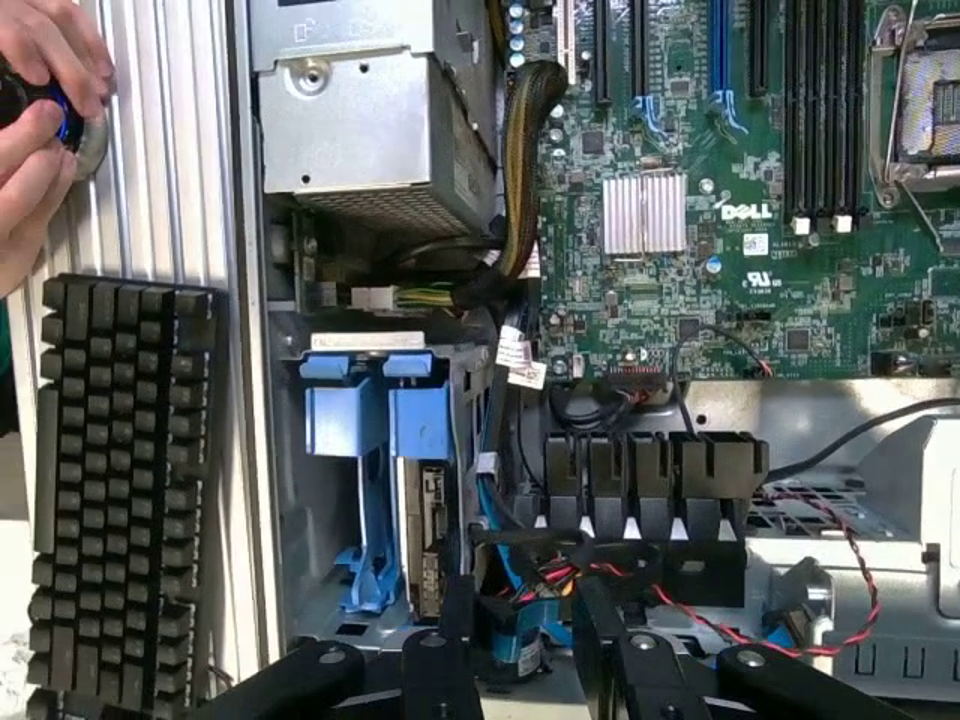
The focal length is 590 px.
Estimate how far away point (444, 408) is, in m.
0.22
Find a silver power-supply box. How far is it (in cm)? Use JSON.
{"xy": [378, 93], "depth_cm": 20.1}
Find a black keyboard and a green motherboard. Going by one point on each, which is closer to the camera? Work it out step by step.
Black keyboard: pixel (128, 456), depth ≈ 37.7 cm
Green motherboard: pixel (747, 156), depth ≈ 31.5 cm
Comparison: 31.5 < 37.7
Answer: green motherboard
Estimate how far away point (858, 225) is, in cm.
29.3
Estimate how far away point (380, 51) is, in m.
0.20
